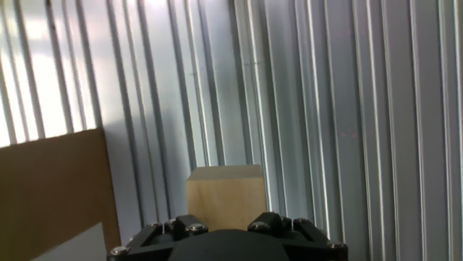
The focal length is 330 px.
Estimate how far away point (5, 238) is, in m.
0.319
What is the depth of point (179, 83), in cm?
44.8
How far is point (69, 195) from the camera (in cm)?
39.4
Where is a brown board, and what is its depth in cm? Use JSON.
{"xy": [51, 196], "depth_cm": 37.2}
